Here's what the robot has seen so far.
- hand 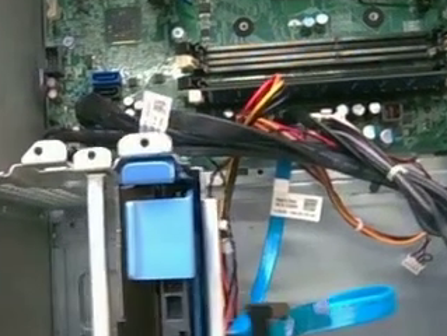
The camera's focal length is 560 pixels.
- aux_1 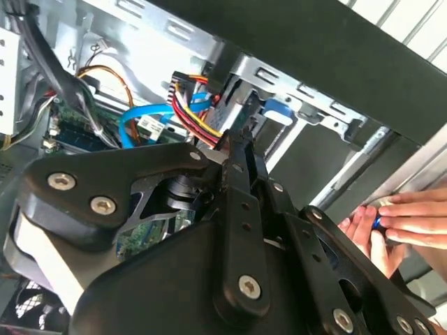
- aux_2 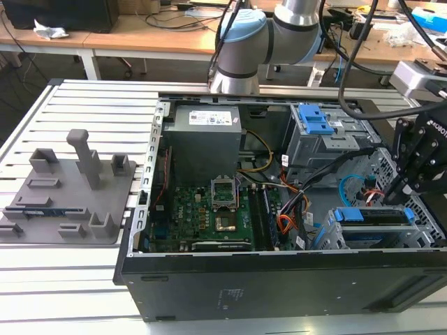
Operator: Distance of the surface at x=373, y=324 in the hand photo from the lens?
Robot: 0.328 metres.
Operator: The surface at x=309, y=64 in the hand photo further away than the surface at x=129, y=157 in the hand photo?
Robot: Yes.
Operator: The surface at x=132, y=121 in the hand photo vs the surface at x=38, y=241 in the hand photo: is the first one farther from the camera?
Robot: No.
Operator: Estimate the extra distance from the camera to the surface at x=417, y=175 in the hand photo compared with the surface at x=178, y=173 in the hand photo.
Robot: 0.078 metres.
